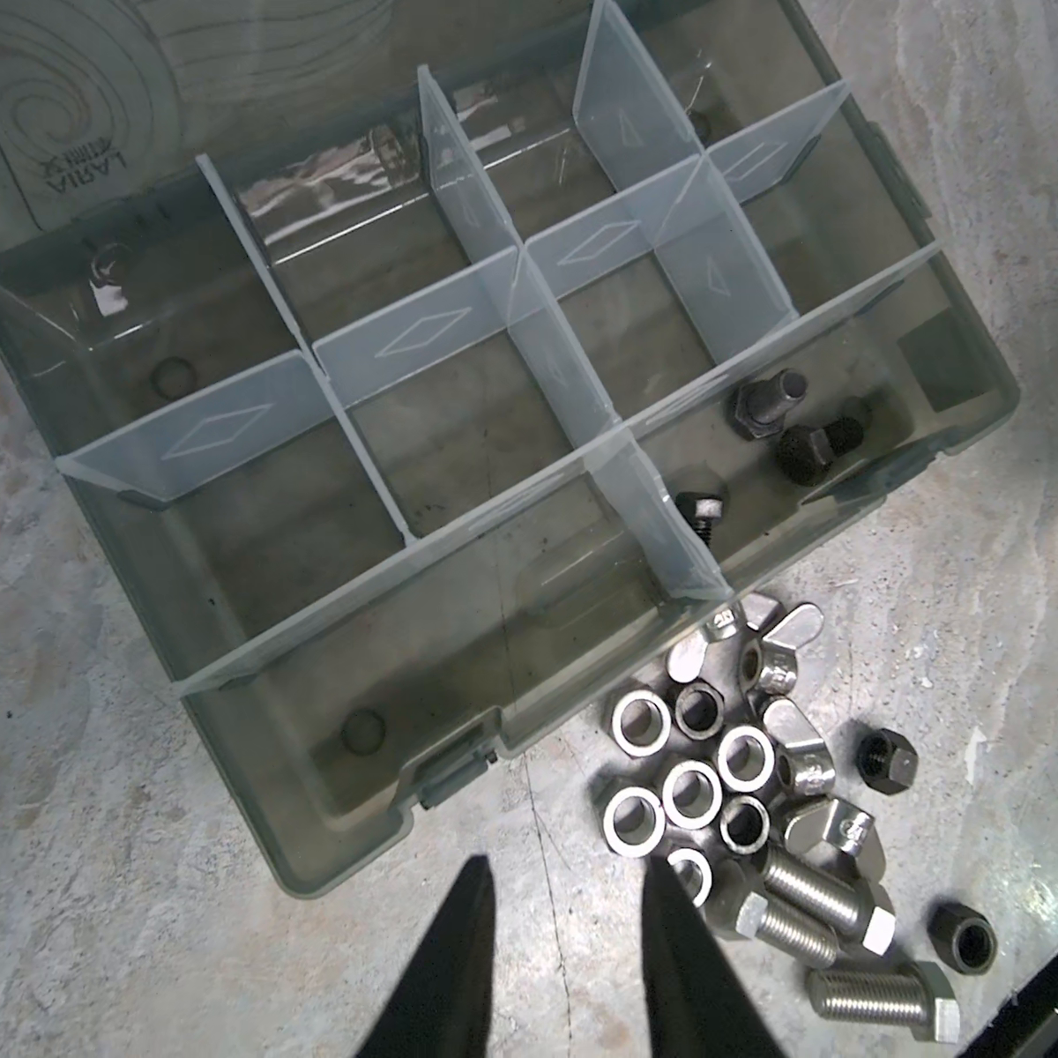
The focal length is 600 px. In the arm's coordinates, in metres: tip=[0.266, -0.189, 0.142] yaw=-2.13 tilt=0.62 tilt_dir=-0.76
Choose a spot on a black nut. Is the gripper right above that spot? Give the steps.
Black nut: at (964, 938)
Going straight down, the gripper lands at: (520, 769)
Gap right in the image ≈ 0.186 m
Gap up in the image ≈ -0.078 m
Image right, in the arm's axes = (cos(yaw), sin(yaw)) = (cos(-2.13), sin(-2.13)) = (-0.531, -0.848)
Image up, in the arm's axes = (-sin(yaw), cos(yaw)) = (0.848, -0.531)
Move = gap right × image right + gap up × image up = 0.186 × (-0.531, -0.848) + (-0.078) × (0.848, -0.531) = (-0.165, -0.116) m
Target = tip + move = (0.266, -0.189) + (-0.165, -0.116) = (0.101, -0.305) m
Length of the move = √((-0.165)² + (-0.116)²) = 0.202 m
Lined up (within 0.02 m)? 0.202 ≥ 0.02, so no
